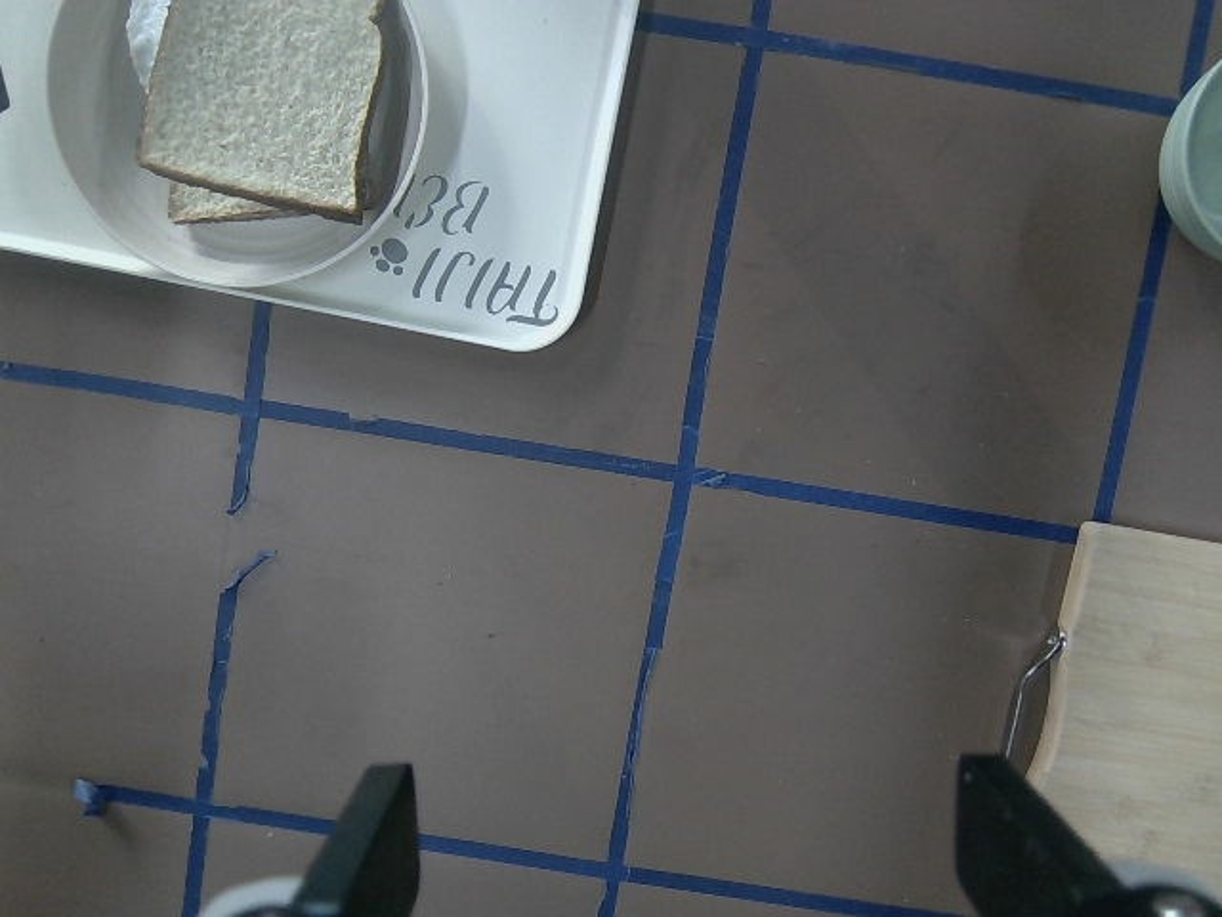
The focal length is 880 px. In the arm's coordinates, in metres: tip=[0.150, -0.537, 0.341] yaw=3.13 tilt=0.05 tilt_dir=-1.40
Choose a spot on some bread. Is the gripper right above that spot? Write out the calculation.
Bread: pixel (268, 77)
Spot straight below the gripper: (644, 537)
Gap right in the picture ≈ -0.184 m
Gap up in the picture ≈ 0.238 m
Picture right, in the arm's axes = (cos(yaw), sin(yaw)) = (cos(3.13), sin(3.13)) = (-1.000, 0.012)
Picture up, in the arm's axes = (-sin(yaw), cos(yaw)) = (-0.012, -1.000)
Move = gap right * picture right + gap up * picture up = -0.184 * (-1.000, 0.012) + 0.238 * (-0.012, -1.000) = (0.181, -0.240) m
Goal = tip + move = (0.150, -0.537) + (0.181, -0.240) = (0.331, -0.777) m
Length of the move = sqrt(0.181^2 + (-0.240)^2) = 0.301 m
Lined up (within 0.02 m)? 0.301 >= 0.02, so no
